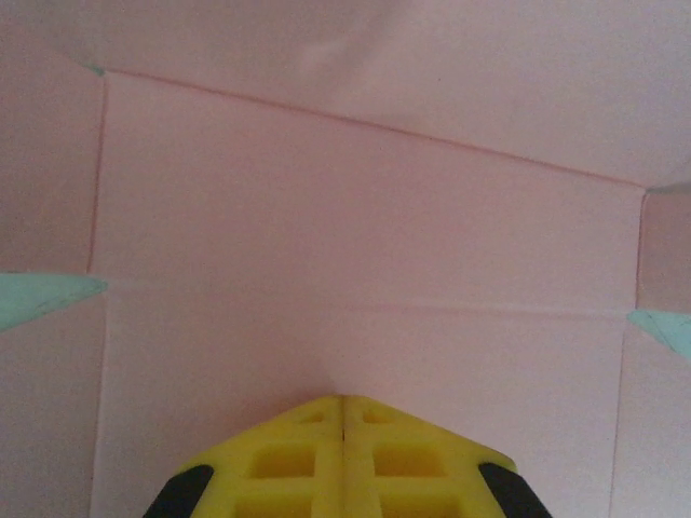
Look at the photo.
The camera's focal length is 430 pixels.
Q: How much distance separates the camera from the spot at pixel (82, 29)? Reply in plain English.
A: Depth: 73 millimeters.
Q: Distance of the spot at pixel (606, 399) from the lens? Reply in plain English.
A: That's 125 millimeters.
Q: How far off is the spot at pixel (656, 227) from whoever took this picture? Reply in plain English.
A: Around 124 millimeters.
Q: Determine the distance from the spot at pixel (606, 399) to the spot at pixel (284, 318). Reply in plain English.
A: The distance is about 102 millimeters.
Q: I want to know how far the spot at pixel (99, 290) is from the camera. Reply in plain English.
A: The depth is 77 millimeters.
